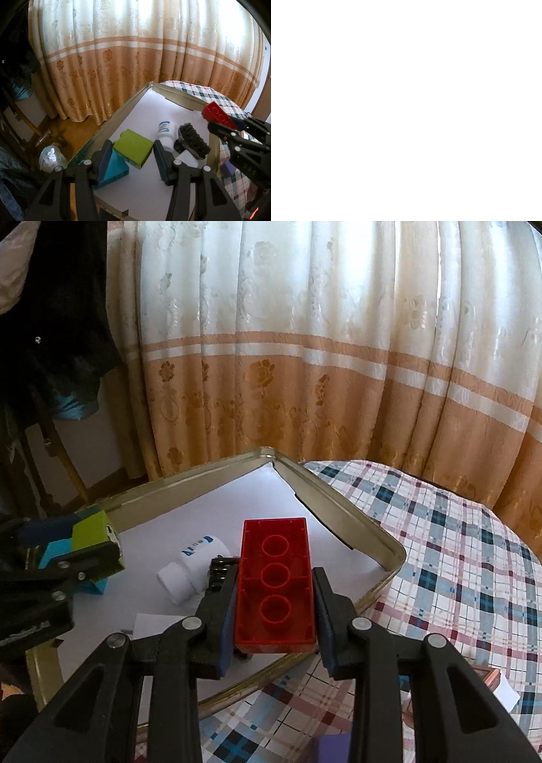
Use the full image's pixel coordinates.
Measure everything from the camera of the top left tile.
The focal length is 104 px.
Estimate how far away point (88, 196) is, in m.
0.042
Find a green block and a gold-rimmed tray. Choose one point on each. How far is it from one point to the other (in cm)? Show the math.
Green block: at (133, 150), depth ≈ 10.7 cm
Gold-rimmed tray: at (118, 119), depth ≈ 19.9 cm
Offset in the image plane ≈ 4.1 cm
Depth offset = 19.9 − 10.7 = 9.2 cm
Straight-line distance = √(offset in the image plane² + depth offset²) = √(4.1² + 9.2²) = 10.1 cm
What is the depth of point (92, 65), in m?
0.587
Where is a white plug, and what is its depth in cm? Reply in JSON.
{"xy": [187, 158], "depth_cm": 14.0}
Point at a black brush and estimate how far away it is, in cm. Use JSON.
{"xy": [193, 141], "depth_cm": 14.3}
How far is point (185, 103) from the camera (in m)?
0.260
